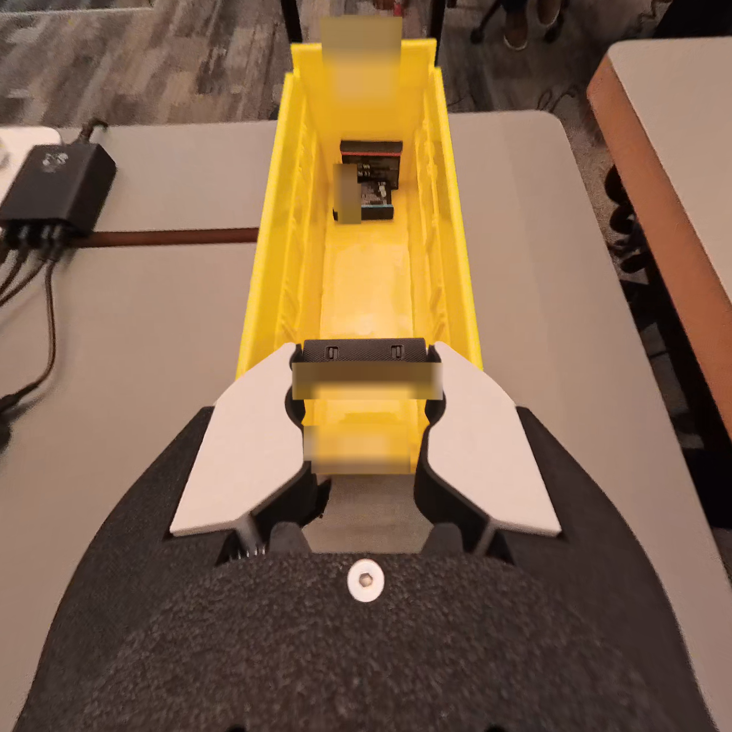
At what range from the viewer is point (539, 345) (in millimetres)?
245

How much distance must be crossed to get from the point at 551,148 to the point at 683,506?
344mm

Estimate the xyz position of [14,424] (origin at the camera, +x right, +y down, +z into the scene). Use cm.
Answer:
(-26.8, 4.5, 23.4)

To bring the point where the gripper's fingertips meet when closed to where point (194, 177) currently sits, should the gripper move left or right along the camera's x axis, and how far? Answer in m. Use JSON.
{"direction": "left", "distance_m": 0.181}

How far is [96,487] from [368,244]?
28.4 cm

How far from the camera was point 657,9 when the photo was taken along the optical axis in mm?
1671

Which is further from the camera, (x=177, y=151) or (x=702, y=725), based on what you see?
(x=177, y=151)

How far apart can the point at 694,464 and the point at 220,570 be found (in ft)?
1.028

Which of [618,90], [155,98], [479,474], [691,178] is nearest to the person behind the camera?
[479,474]

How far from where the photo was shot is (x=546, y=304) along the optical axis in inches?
10.19

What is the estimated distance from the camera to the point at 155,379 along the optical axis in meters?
0.244

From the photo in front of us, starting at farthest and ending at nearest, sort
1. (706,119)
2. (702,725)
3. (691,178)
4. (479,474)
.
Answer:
(706,119)
(691,178)
(479,474)
(702,725)

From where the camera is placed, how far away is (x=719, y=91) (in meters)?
0.262

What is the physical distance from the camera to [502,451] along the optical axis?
0.077 metres

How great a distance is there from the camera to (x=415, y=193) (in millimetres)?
271

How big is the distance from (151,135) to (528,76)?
6.331ft

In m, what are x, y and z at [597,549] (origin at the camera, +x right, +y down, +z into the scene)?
(0.043, 0.034, 0.057)

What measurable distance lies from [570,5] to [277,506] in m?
2.875

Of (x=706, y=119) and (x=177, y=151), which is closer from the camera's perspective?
(x=706, y=119)

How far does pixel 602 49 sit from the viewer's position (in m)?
1.560

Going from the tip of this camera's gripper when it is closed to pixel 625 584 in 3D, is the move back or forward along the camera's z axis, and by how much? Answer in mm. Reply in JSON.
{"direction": "back", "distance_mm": 92}

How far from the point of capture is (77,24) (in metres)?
1.768

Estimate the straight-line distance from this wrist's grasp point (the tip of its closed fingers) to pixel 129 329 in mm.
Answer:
234

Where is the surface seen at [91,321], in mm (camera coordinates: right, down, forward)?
(-236, -38, 264)

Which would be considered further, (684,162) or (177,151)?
(177,151)

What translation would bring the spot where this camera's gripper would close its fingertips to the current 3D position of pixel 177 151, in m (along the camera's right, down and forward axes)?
(-0.208, -0.228, 0.195)

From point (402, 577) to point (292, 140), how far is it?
0.825ft
